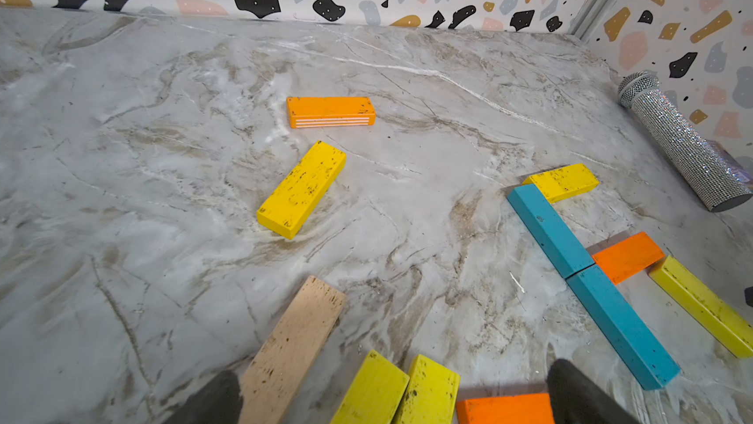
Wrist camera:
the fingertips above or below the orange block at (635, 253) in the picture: below
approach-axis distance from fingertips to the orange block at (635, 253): 174 mm
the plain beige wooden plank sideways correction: 59 mm left
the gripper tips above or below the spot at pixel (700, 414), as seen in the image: above
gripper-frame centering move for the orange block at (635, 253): 241 mm right; 70 mm down
